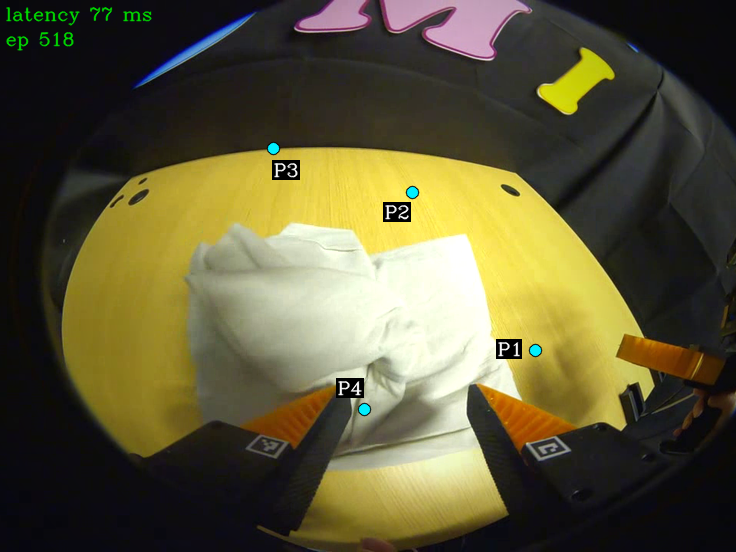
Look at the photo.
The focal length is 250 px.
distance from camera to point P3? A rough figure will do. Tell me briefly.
Depth: 444 mm.
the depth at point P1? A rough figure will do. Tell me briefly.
It's roughly 223 mm from the lens.
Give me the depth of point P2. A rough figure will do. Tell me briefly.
Point P2 sits about 394 mm away.
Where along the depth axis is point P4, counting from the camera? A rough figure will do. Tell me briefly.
166 mm, roughly.
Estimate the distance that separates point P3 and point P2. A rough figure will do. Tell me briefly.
Roughly 332 mm in a straight line.
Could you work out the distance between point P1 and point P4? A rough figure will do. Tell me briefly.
It comes to 206 mm.
